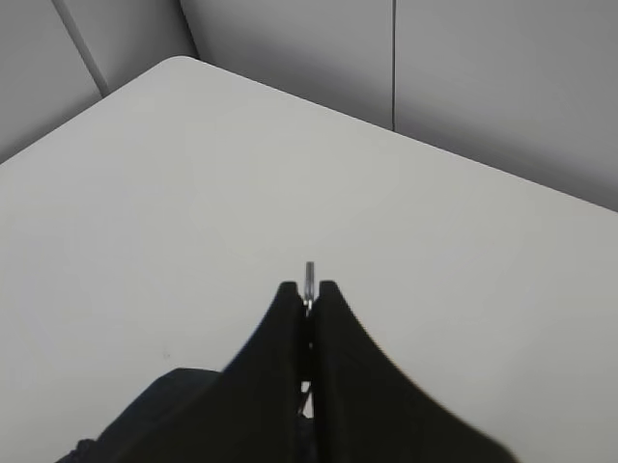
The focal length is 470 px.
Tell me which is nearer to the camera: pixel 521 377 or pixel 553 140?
pixel 521 377

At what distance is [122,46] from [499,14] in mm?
464

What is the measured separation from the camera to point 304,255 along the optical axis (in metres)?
0.412

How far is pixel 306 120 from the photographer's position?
53.4 centimetres

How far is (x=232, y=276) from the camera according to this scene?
40.8cm

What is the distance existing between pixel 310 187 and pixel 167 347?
7.70 inches

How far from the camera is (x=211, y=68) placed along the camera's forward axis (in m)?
0.629

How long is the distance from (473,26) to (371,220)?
18.7 cm

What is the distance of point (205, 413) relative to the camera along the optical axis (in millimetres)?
66

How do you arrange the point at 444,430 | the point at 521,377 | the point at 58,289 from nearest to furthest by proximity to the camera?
1. the point at 444,430
2. the point at 521,377
3. the point at 58,289

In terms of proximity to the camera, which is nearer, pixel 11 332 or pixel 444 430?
pixel 444 430

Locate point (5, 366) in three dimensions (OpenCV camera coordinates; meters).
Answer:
(-0.243, 0.121, 0.379)

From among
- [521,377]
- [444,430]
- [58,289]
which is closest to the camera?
[444,430]

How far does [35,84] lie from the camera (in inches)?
21.50

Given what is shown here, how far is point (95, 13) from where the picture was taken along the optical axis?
0.572 metres

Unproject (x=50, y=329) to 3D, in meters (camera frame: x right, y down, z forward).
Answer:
(-0.216, 0.096, 0.396)

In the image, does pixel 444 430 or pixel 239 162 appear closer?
pixel 444 430

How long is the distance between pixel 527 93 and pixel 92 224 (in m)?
0.423

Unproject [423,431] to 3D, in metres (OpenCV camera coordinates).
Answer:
(0.014, 0.028, 0.061)

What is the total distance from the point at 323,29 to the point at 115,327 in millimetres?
371

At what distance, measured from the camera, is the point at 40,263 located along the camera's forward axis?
445mm

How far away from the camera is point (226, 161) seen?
50.5cm

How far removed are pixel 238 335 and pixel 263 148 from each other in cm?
22.0
